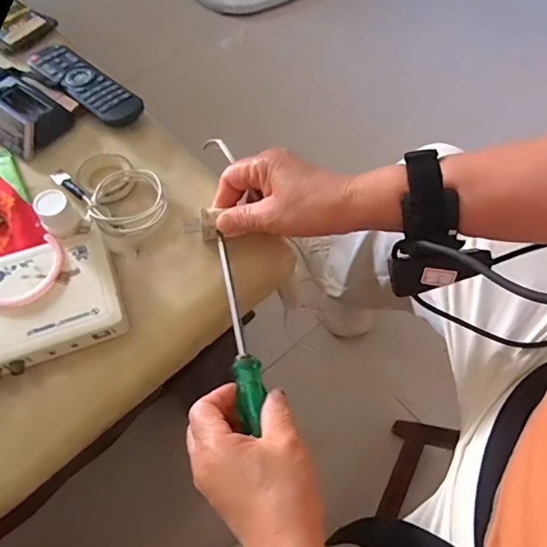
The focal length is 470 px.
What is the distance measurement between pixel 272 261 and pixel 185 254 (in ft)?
0.249

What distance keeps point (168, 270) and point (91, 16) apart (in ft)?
3.754

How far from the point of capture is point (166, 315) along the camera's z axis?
388 mm

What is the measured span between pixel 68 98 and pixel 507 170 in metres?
0.404

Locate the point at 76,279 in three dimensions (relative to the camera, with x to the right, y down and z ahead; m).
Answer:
(-0.151, 0.004, 0.362)

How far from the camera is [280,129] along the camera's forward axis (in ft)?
4.957

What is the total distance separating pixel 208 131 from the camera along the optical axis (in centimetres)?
141.0

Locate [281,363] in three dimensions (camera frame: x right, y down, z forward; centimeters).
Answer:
(1.4, 16.3, 85.6)

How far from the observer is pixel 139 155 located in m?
0.451

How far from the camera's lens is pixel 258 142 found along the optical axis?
4.801 feet

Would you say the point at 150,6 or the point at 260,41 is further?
the point at 260,41

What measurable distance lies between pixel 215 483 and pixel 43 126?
0.366 m

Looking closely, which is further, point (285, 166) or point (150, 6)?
point (150, 6)

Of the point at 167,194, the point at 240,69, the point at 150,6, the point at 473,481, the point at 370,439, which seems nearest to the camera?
the point at 473,481

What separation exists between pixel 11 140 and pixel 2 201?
0.236ft

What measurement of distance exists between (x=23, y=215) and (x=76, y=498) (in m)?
0.447

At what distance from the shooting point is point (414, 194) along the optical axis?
1.029 feet

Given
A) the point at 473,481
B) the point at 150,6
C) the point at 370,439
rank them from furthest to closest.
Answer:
the point at 150,6 > the point at 370,439 > the point at 473,481

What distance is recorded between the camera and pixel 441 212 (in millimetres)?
314

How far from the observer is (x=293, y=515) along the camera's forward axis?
26.9cm

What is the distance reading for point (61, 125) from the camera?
46.2 centimetres

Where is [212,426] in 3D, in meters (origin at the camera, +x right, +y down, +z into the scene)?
(-0.039, 0.099, 0.307)
